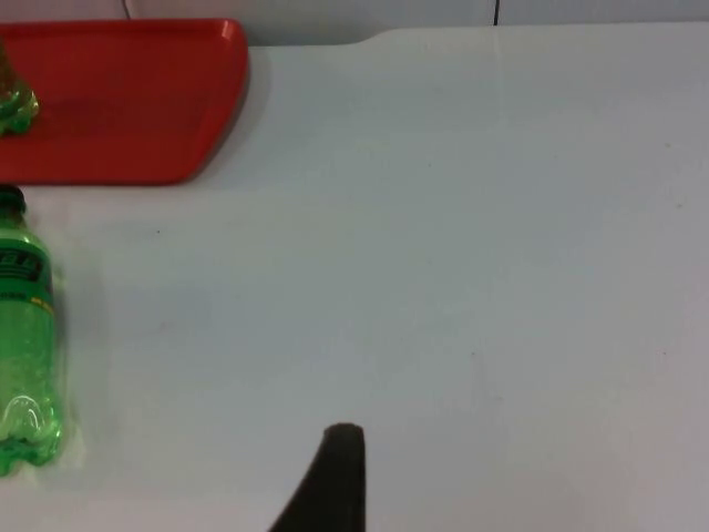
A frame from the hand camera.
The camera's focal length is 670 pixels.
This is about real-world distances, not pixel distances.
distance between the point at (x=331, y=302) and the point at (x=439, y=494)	16.2 cm
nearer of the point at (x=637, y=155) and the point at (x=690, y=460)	The point at (x=690, y=460)
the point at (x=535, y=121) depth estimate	61.3 cm
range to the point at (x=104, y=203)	58.1 cm
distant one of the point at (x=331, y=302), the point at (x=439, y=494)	The point at (x=331, y=302)
